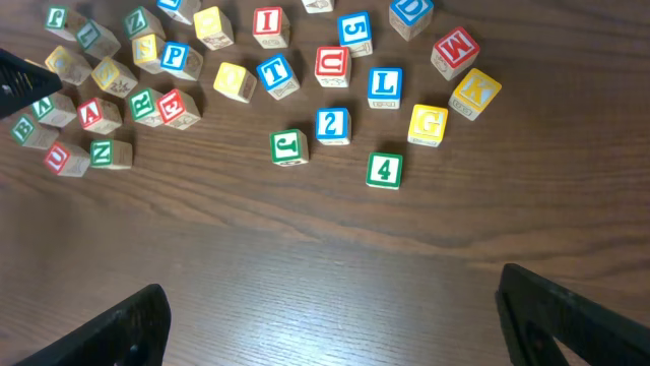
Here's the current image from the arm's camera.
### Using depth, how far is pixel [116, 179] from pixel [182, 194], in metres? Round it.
0.09

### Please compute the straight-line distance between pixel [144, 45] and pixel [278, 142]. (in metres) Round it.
0.20

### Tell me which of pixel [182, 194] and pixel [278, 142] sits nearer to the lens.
pixel [278, 142]

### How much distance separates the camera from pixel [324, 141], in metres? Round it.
0.33

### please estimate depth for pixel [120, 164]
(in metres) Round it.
0.38

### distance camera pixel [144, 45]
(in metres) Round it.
0.37

